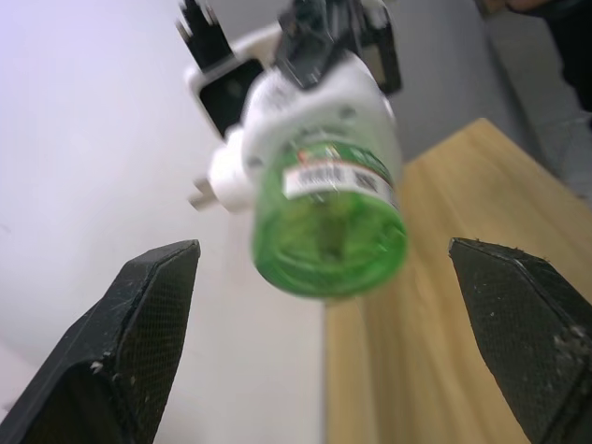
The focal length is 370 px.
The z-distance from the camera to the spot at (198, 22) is 19.0 cm.
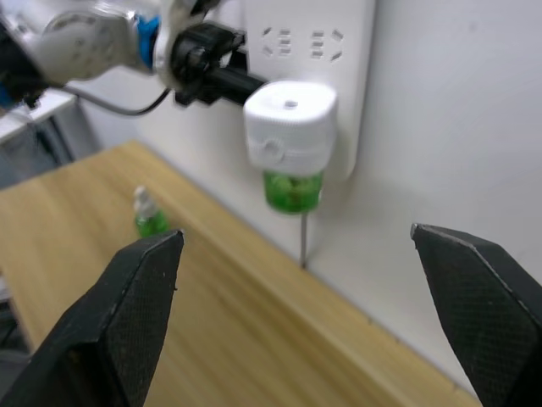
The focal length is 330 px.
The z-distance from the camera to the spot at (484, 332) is 7.0 cm.
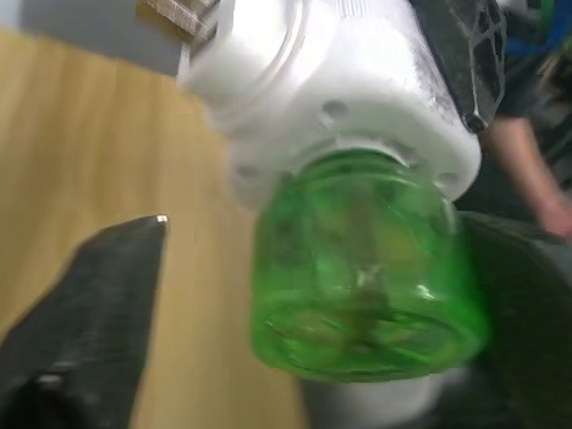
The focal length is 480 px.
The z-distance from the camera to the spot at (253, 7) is 9.2 cm.
